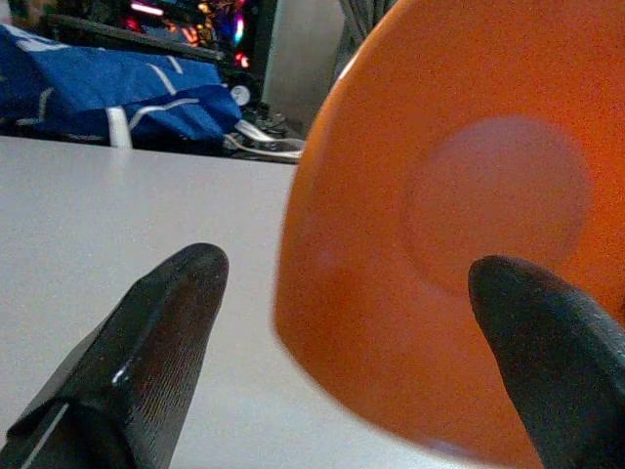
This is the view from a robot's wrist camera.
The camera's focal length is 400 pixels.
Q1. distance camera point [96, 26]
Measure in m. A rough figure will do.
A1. about 0.86 m

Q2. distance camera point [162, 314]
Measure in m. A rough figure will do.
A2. about 0.07 m

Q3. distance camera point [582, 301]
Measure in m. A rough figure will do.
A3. about 0.07 m

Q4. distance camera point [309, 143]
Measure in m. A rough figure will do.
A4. about 0.11 m

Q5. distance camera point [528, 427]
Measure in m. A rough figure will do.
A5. about 0.08 m

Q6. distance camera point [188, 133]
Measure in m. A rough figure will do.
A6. about 0.69 m

